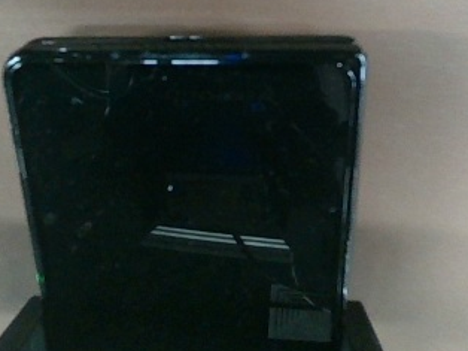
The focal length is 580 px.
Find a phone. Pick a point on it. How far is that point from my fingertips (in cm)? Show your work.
Where the fingertips would meet: pixel (201, 321), depth ~ 16.4 cm
Phone: pixel (187, 162), depth ~ 12.2 cm
Forward = object depth - fingertip depth = 12.2 - 16.4 = -4.2 cm
Right of the fingertips ~ 0.0 cm
Down from the fingertips ~ -4.9 cm
Straight-line distance = sqrt(forward**2 + right**2 + down**2) = sqrt((-4.2)**2 + 0.0**2 + (-4.9)**2) = 6.5 cm
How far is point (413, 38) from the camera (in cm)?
13.7
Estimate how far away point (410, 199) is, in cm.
15.3
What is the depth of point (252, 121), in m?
0.117
